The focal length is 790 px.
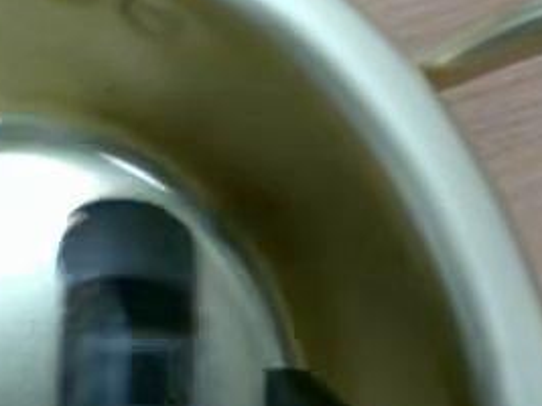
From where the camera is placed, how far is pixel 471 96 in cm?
18.6

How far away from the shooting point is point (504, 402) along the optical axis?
0.10 metres

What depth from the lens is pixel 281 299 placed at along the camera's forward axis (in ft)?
0.53

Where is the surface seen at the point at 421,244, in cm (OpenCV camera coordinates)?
(1.9, 0.5, 10.3)

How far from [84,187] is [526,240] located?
0.322 feet

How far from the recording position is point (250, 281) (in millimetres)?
163

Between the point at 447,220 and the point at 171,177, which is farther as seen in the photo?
the point at 171,177

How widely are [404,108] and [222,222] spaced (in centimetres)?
6.7

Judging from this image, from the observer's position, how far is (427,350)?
0.356ft

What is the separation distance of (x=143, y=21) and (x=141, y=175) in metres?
0.05

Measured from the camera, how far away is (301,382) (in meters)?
0.11

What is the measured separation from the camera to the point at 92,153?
0.16 meters

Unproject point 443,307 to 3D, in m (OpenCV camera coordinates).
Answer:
(0.021, 0.013, 0.103)

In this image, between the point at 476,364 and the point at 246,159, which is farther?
the point at 246,159

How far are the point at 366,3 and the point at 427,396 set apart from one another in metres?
0.10

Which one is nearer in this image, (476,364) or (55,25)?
(476,364)

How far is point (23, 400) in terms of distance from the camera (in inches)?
6.07

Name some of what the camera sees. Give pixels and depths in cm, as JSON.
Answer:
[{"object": "small dark car", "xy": [126, 380], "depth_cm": 14.1}]
